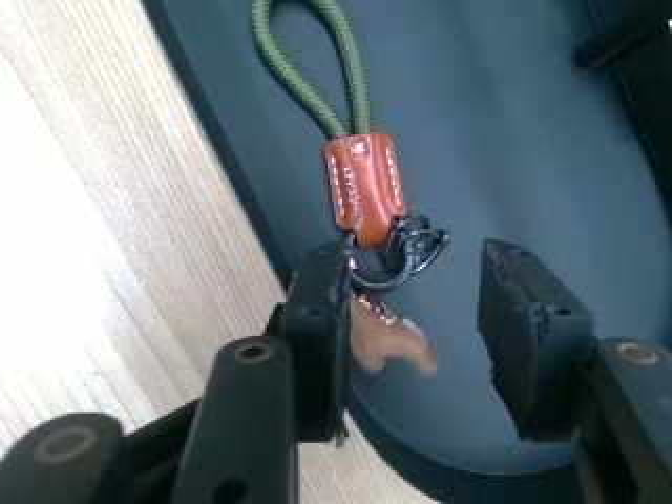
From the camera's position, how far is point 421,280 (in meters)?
0.175

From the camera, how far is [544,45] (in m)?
0.172

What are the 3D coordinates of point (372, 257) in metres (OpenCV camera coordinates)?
(0.014, 0.002, 0.174)

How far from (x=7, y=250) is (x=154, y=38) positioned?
0.094 metres

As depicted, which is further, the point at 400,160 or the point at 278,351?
the point at 400,160

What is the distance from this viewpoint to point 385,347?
0.159 m

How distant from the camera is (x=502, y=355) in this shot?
0.285ft

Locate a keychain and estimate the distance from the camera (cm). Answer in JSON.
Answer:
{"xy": [362, 190], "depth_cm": 16.4}

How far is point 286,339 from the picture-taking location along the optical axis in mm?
75

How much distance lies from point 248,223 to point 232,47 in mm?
66

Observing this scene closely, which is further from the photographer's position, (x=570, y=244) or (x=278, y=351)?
(x=570, y=244)

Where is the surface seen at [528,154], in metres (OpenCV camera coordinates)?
(0.076, -0.039, 0.173)

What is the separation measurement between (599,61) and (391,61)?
0.080m

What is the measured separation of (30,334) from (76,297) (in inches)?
0.85

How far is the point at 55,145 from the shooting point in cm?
17.5

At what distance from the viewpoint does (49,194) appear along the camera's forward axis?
0.176 m

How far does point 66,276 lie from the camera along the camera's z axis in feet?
0.579

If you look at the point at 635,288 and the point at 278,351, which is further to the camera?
the point at 635,288

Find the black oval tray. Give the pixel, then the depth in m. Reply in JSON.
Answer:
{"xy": [565, 158], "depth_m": 0.173}

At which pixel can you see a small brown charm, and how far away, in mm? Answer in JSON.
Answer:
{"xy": [389, 343], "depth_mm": 160}
